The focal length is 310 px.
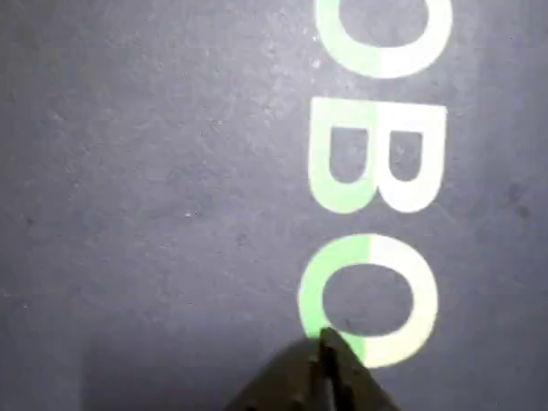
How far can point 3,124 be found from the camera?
0.095 m

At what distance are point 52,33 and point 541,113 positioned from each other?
0.158m

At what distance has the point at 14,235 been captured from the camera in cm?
9.4

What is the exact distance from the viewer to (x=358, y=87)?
4.00 inches

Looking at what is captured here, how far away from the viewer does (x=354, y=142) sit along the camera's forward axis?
0.101m

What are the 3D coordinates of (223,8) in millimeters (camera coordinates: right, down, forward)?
(-16, -61, 99)

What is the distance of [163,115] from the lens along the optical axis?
9.7 centimetres

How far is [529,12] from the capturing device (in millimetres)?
105

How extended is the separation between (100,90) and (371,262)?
0.327 ft

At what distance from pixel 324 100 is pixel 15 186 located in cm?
9.8

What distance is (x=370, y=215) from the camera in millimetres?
101

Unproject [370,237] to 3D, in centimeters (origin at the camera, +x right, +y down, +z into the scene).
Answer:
(3.1, 1.0, 10.1)

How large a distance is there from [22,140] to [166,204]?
0.046 meters

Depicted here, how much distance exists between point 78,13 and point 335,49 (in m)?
0.080

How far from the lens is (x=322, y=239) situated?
0.329 feet

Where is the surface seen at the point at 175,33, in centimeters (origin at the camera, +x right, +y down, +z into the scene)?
(-3.0, -5.3, 9.8)

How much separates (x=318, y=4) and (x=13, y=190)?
0.110 metres

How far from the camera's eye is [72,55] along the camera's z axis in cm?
9.6
